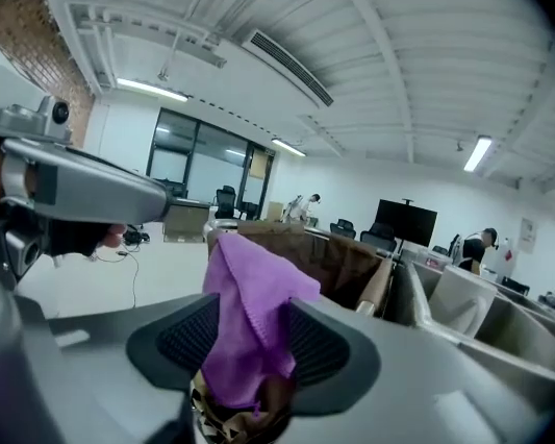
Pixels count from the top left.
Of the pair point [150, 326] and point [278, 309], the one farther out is point [278, 309].
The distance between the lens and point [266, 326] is 9.8 cm.
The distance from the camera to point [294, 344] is 8.3 cm.
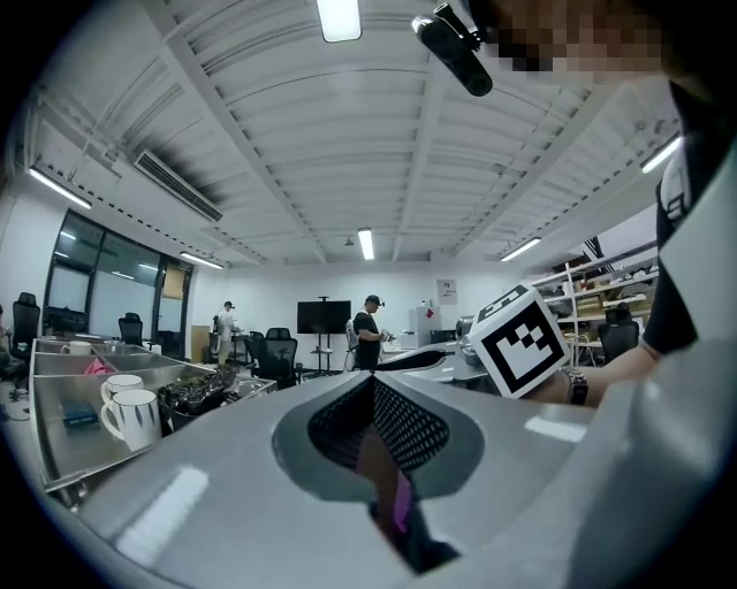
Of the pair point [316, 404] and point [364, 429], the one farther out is point [364, 429].
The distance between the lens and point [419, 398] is 7.2 cm.
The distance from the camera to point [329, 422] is 6.8 cm.
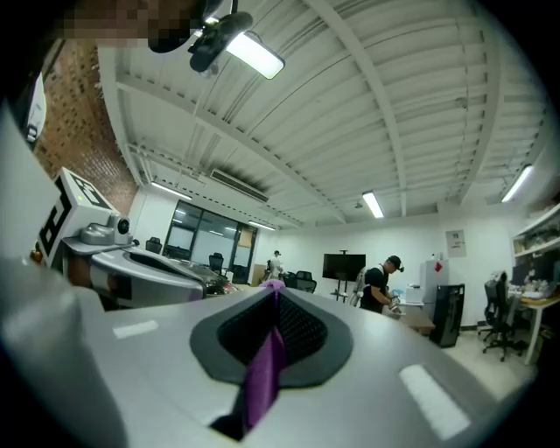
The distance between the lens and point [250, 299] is 8.3 cm.
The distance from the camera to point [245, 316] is 6.8 cm.
